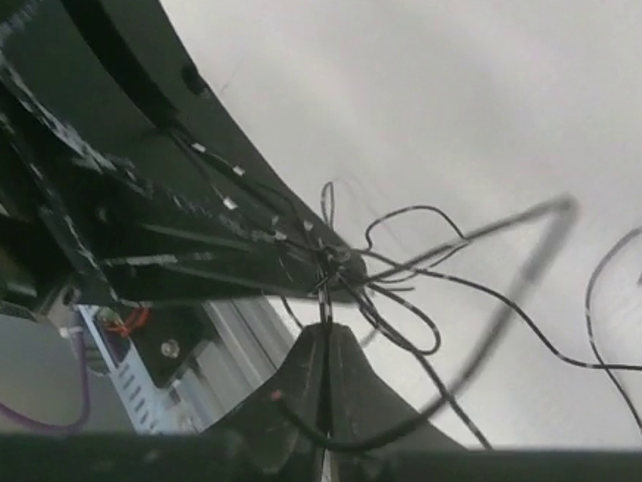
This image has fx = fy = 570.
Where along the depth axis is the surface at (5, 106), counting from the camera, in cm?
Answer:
12.4
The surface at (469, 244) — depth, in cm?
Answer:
31.8
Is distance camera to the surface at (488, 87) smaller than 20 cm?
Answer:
No
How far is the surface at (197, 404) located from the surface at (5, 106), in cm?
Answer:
32.7
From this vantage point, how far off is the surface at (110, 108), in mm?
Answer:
133
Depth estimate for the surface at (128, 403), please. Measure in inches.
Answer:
18.1
